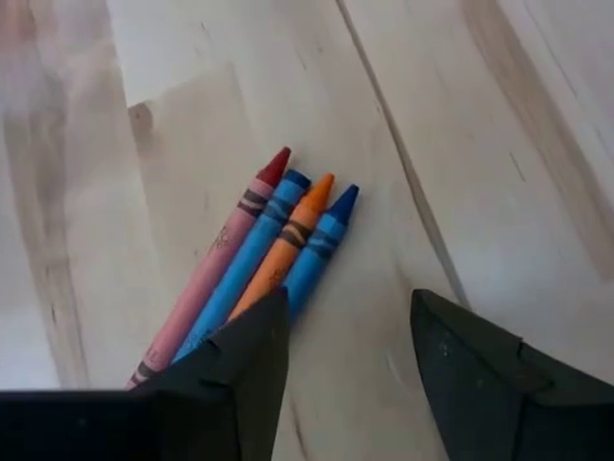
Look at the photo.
Is the orange crayon at (294, 234) misaligned with the gripper's pointing axis by more than 10mm? Answer in JSON.
Answer: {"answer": true}
To line the gripper up with the blue crayon at (294, 183) along the image's horizontal axis, should it move left or right? Answer in JSON.
Answer: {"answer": "left"}
Considering only down and up in the image, which one brings the gripper closer to the blue crayon at (294, 183)? Answer in JSON.
Answer: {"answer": "up"}
